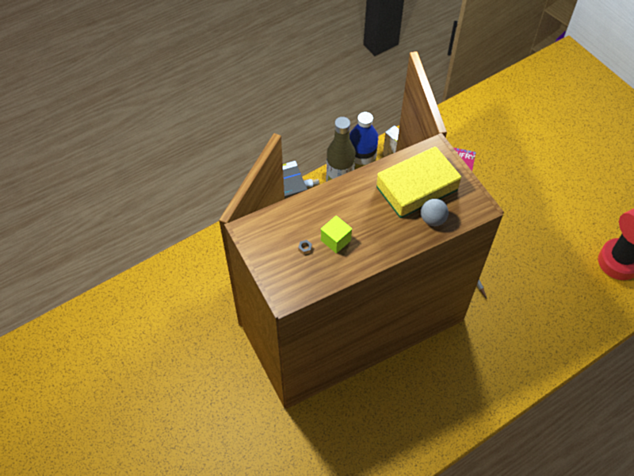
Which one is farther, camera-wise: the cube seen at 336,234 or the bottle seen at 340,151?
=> the bottle
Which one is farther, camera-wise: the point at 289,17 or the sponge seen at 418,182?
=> the point at 289,17
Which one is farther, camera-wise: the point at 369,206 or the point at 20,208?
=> the point at 20,208
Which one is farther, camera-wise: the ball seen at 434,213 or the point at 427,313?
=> the point at 427,313
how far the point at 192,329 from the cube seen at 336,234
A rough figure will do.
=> roughly 0.5 meters
